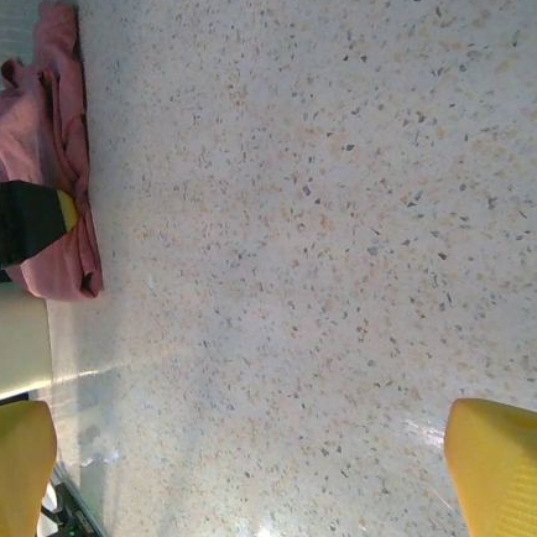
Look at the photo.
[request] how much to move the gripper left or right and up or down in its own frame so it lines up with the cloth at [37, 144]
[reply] left by 173 mm, then down by 30 mm
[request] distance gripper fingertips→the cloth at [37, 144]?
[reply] 371 mm
